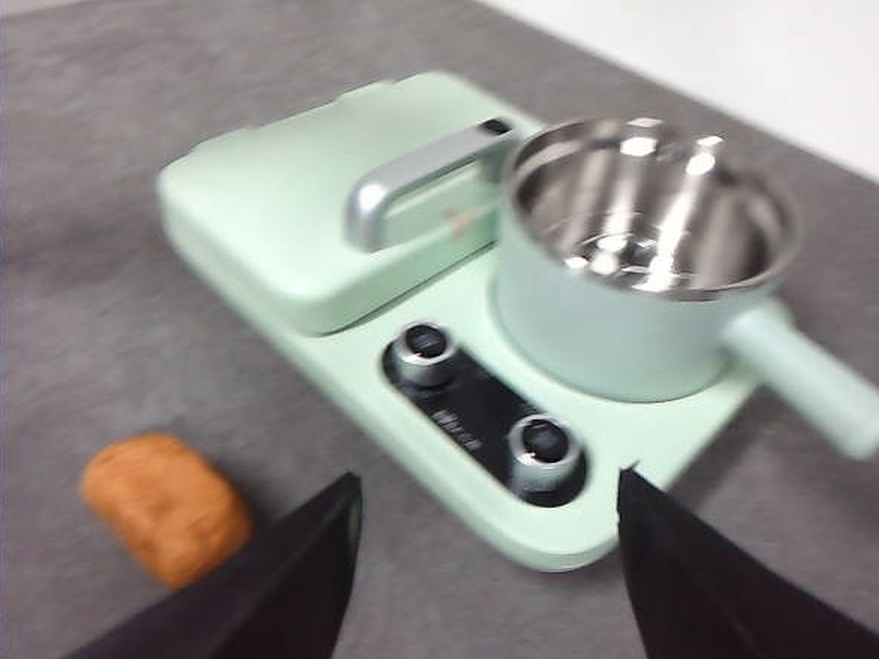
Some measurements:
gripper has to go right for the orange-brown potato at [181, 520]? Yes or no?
no
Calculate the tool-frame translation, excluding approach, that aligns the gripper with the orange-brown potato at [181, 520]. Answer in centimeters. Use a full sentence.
To center the orange-brown potato at [181, 520] on the tool axis, the gripper moves 14.1 centimeters to the left and 12.1 centimeters down.
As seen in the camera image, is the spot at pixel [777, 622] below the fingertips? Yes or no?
Yes.
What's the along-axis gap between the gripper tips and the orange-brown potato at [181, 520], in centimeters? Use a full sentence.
For the fingertips to be even with the orange-brown potato at [181, 520], the arm must advance 15.6 centimeters.
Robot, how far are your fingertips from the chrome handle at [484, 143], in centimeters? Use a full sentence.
From the end effector fingertips to the chrome handle at [484, 143] it is 32.2 centimeters.
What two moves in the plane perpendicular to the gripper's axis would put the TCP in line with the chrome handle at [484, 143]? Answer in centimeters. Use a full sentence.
To center the chrome handle at [484, 143] on the tool axis, the gripper moves 0.2 centimeters to the left and 3.1 centimeters up.
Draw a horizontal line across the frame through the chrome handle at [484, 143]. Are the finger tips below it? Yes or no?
Yes.
